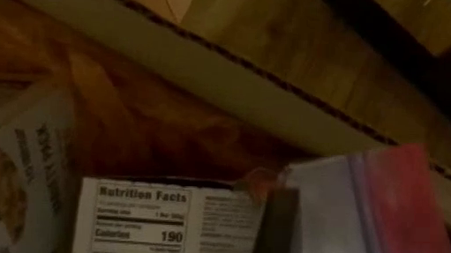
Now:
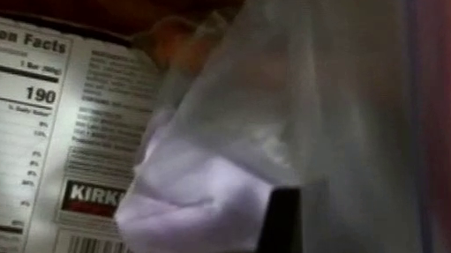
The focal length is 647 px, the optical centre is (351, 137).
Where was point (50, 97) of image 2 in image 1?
[179, 237]
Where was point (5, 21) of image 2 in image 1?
[142, 184]
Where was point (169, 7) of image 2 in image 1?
[260, 153]
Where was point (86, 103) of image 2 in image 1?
[204, 238]
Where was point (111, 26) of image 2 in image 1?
[218, 172]
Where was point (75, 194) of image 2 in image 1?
out of view
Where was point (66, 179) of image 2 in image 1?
out of view
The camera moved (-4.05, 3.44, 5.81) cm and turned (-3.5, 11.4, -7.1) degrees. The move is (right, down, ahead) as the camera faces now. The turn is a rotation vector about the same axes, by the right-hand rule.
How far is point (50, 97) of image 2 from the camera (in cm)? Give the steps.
Same point in image 1: (179, 237)
Lens distortion: small
Corrected for the turn = (179, 237) rotated by (3.5, -11.4, 7.1) degrees = (24, 171)
Disparity in y = 171 - 97 = 74 px
Pixels from centre = 171 - 137 = 34 px
Depth = (focal length * move down - pixels from centre * move ahead) / disparity = (647 * 3.44 - 34 * 5.81) / 74 = (2225.68 - 197.54) / 74 = 2028.14 / 74 = 27.4 cm
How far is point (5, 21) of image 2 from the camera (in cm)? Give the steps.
Same point in image 1: (142, 184)
Lens distortion: small
Corrected for the turn = (142, 184) rotated by (3.5, -11.4, 7.1) degrees = (-14, 110)
Disparity in y = 110 - 21 = 89 px
Pixels from centre = 110 - 137 = -27 px
Depth = (focal length * move down - pixels from centre * move ahead) / disparity = (647 * 3.44 - (-27) * 5.81) / 89 = (2225.68 - (-156.87)) / 89 = 2382.55 / 89 = 26.8 cm
